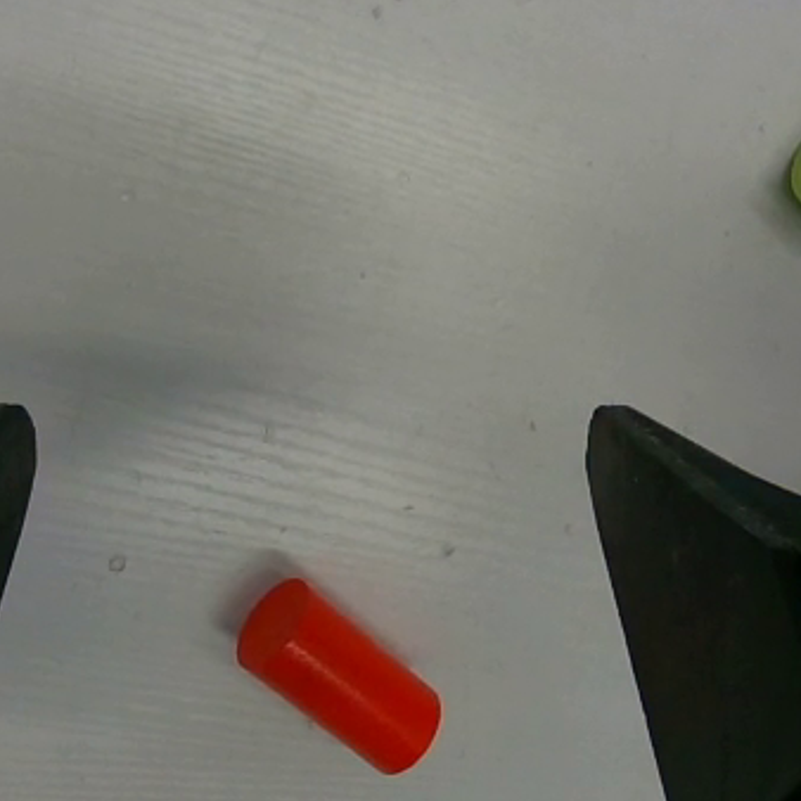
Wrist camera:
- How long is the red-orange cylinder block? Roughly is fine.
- 0.05 m
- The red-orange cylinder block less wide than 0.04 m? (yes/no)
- yes
